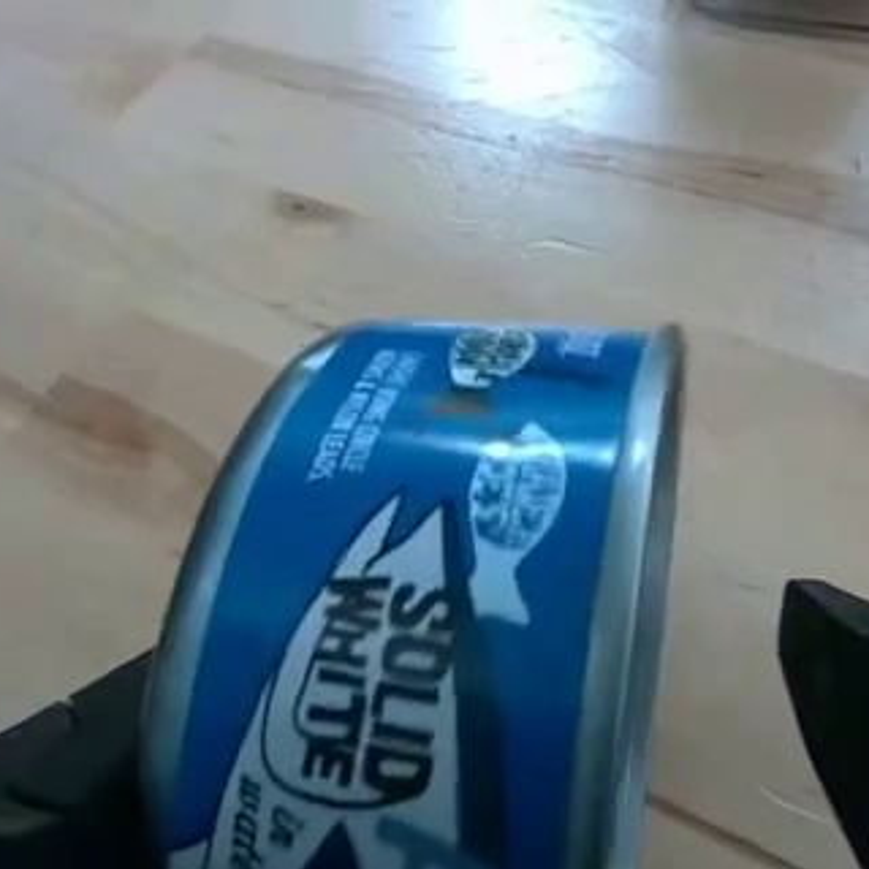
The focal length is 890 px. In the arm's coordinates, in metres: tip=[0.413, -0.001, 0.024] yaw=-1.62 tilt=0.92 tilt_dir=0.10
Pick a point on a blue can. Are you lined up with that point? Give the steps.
Blue can: at (422, 653)
Spot straight below the gripper: (558, 630)
Offset right in the image ≈ -0.005 m
Offset up in the image ≈ -0.020 m
Image right, in the arm's axes = (cos(yaw), sin(yaw)) = (cos(-1.62), sin(-1.62)) = (-0.049, -0.999)
Image up, in the arm's axes = (-sin(yaw), cos(yaw)) = (0.999, -0.049)
Move = offset right × image right + offset up × image up = -0.005 × (-0.049, -0.999) + (-0.020) × (0.999, -0.049) = (-0.020, 0.006) m
Target = tip + move = (0.413, -0.001) + (-0.020, 0.006) = (0.393, 0.005) m
Length of the move = √((-0.020)² + 0.006²) = 0.021 m
Lined up (within 0.02 m)? 0.021 ≥ 0.02, so no
